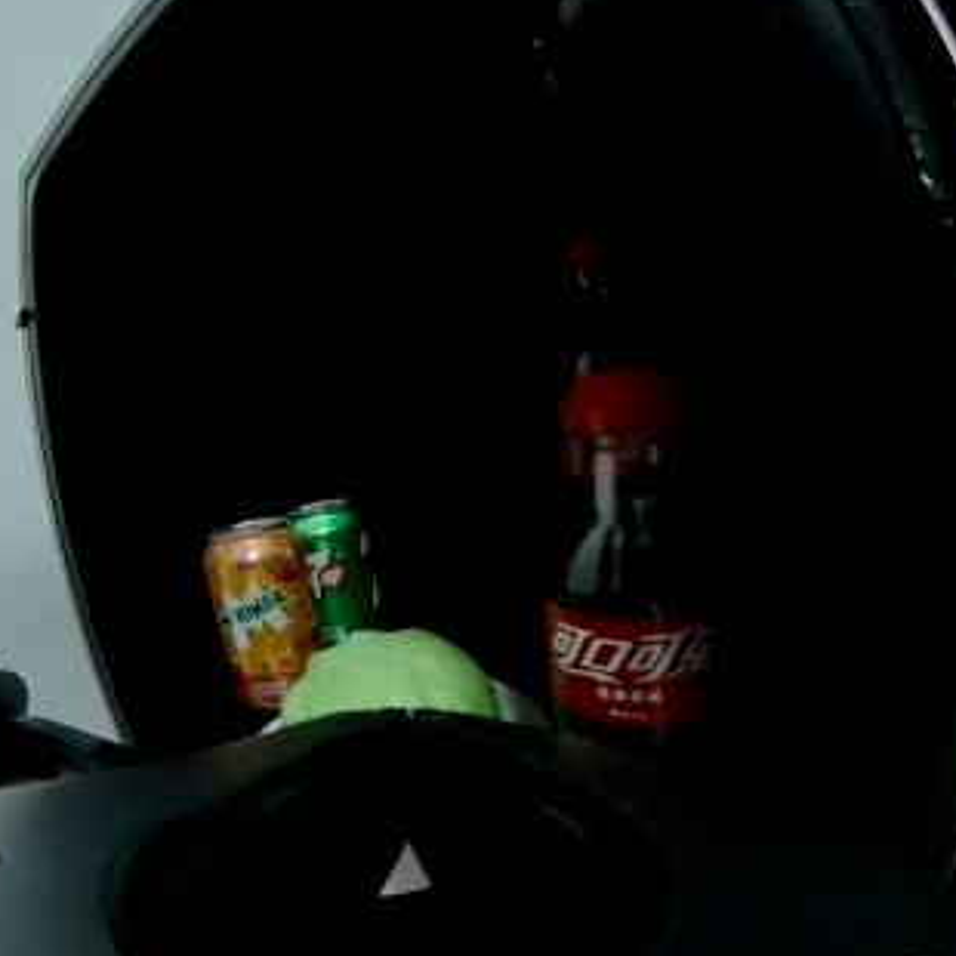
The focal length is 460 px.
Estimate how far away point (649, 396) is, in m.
0.115
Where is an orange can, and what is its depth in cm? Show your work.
Location: (254, 605)
Endpoints: (221, 625), (310, 600)
Size in pixels = √((310 - 221)² + (625 - 600)²) = 92 px
Real size ≈ 5.5 cm
Depth = focal length × real size / size in pixels = 460 × 5.5 / 92 = 27.5 cm
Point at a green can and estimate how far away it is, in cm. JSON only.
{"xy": [331, 568], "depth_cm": 31.1}
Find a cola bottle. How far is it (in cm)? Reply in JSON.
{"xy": [621, 605], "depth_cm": 11.3}
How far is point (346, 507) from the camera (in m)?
0.324
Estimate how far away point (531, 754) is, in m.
0.079
